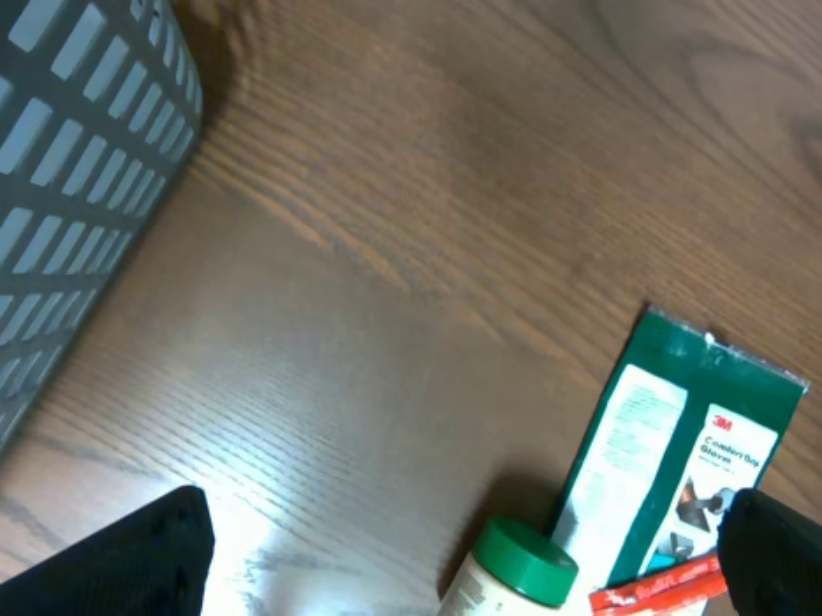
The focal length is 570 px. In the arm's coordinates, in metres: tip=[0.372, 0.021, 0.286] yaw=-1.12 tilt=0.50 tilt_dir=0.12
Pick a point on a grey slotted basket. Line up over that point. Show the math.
Grey slotted basket: pixel (48, 94)
Spot straight below the gripper: (382, 373)
Error right in the picture ≈ -0.119 m
Error up in the picture ≈ 0.108 m
Picture right, in the arm's axes = (cos(yaw), sin(yaw)) = (cos(-1.12), sin(-1.12)) = (0.436, -0.900)
Picture up, in the arm's axes = (-sin(yaw), cos(yaw)) = (0.900, 0.436)
Move = error right * picture right + error up * picture up = -0.119 * (0.436, -0.900) + 0.108 * (0.900, 0.436) = (0.045, 0.154) m
Goal = tip + move = (0.372, 0.021) + (0.045, 0.154) = (0.417, 0.175) m
Distance to move = sqrt(0.045^2 + 0.154^2) = 0.160 m
Lined up to begin with (within 0.02 m)? 0.160 >= 0.02, so no
